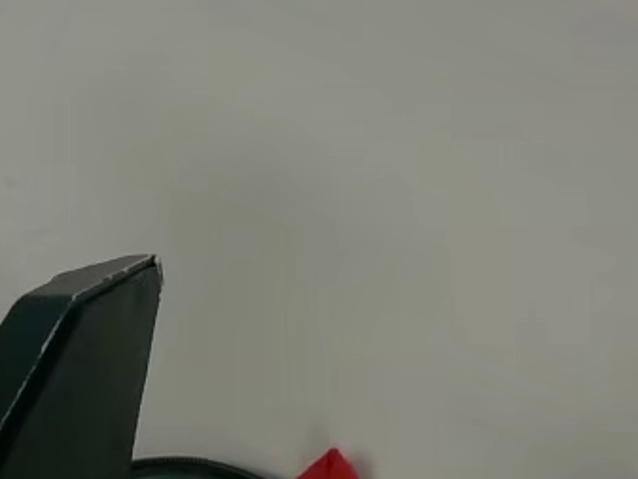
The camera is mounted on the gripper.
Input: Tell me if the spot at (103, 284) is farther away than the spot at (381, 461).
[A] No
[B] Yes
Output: A
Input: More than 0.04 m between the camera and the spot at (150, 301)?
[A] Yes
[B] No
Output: A
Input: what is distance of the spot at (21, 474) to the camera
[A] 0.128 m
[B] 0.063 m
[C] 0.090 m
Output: B
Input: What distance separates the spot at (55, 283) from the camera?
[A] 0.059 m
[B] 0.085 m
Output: B
